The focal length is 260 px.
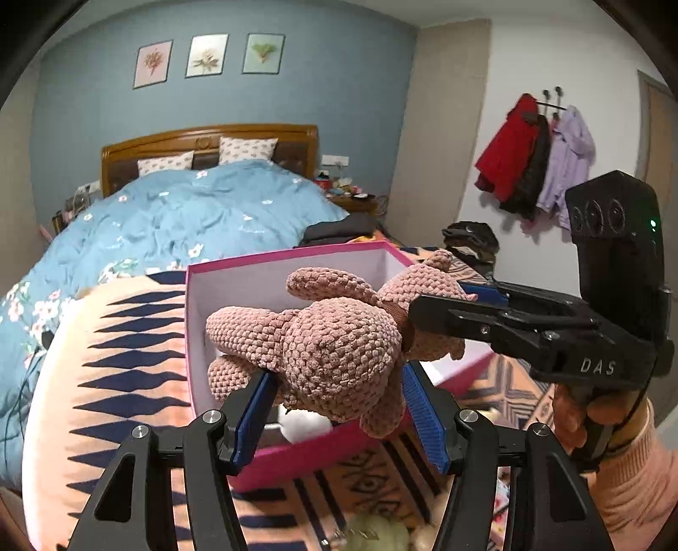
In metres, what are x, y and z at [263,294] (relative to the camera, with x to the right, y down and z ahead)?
(-0.103, -0.006, 0.336)

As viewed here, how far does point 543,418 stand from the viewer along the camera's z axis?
0.263 meters

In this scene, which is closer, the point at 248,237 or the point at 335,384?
the point at 335,384

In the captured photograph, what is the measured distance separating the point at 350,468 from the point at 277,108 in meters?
2.154

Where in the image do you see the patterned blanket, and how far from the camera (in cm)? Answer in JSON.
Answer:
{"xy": [127, 382], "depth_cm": 23.0}

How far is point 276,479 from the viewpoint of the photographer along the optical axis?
17.5 cm

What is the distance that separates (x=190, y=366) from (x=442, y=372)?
0.289 m

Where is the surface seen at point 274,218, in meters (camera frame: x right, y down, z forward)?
(-0.286, -0.346, 1.051)

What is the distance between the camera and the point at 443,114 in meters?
1.520

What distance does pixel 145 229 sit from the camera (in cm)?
76.3

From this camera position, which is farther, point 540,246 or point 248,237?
point 540,246

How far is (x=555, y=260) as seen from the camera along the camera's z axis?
1.103m

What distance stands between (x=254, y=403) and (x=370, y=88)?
2408 mm

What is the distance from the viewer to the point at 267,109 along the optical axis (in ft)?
5.019

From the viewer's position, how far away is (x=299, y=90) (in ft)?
4.961

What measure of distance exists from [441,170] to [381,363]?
6.725ft

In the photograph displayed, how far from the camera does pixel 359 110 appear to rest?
1.761 meters

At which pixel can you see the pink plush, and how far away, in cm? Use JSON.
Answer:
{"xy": [334, 352], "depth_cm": 10.0}

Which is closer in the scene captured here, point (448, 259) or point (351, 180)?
point (448, 259)
